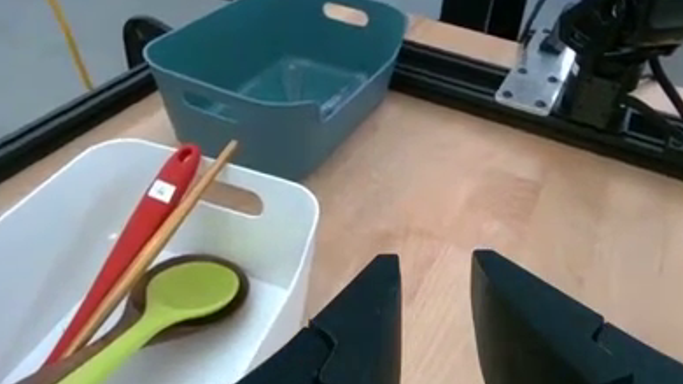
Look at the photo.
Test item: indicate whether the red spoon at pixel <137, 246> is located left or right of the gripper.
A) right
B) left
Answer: B)
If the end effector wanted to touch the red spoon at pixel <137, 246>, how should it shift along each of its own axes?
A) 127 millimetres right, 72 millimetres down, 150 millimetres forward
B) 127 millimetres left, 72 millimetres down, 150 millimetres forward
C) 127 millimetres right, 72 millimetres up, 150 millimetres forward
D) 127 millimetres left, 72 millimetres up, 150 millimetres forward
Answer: B)
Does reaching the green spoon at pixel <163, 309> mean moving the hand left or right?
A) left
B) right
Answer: A)
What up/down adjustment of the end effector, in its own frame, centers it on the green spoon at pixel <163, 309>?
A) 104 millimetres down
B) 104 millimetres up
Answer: A)
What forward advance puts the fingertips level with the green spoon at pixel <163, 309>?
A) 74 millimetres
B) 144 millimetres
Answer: B)
